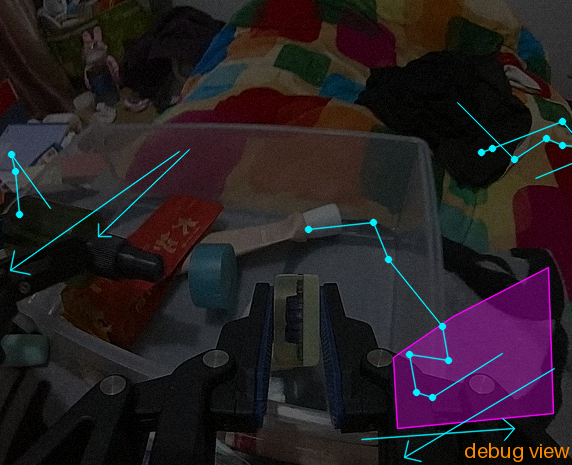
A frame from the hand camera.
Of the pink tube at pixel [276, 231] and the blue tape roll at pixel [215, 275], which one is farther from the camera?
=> The pink tube
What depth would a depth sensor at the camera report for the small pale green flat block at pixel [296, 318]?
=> 11.9 cm
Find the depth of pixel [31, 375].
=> 16.6 cm
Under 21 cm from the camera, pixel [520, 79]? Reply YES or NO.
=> NO
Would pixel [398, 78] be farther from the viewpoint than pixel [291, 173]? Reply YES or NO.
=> YES
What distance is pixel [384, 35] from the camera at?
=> 60.9 cm
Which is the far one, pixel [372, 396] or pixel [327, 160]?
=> Pixel [327, 160]
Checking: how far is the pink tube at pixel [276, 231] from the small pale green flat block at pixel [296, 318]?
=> 10.5 cm
